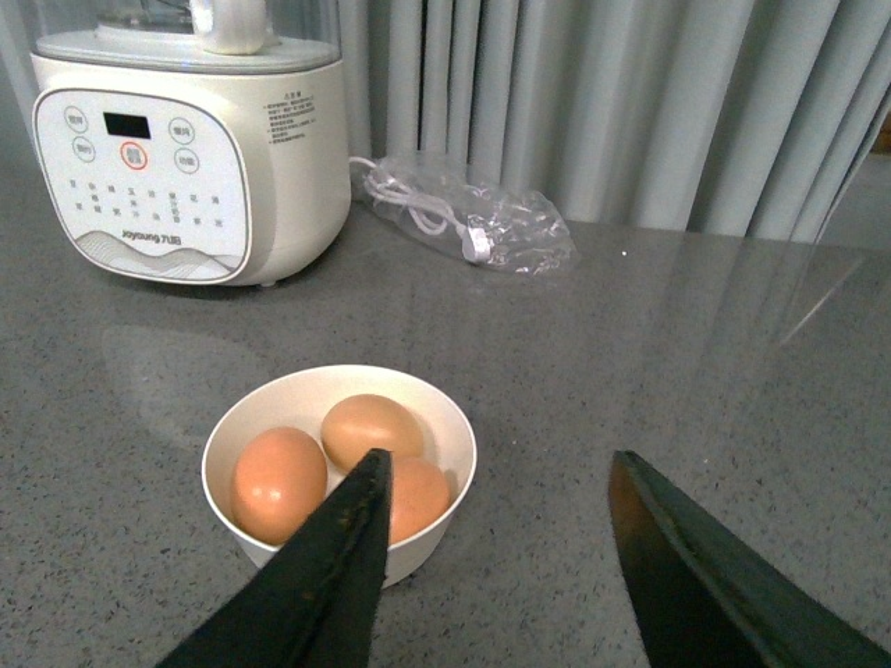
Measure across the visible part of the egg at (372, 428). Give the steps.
Actual span ~ 4.6 cm
Edge pixels: (322, 439), (415, 419)
Span in the image = sqrt((415 - 322)**2 + (439 - 419)**2) = 95 px
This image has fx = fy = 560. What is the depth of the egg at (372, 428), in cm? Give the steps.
Distance from the camera = focal length * actual span / span in the image = 560 * 4.6 / 95 = 27.1 cm
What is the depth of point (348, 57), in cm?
56.2
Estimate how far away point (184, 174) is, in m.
0.369
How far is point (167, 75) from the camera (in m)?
0.343
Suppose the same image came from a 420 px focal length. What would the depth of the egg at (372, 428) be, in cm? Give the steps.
Distance from the camera = focal length * actual span / span in the image = 420 * 4.6 / 95 = 20.3 cm
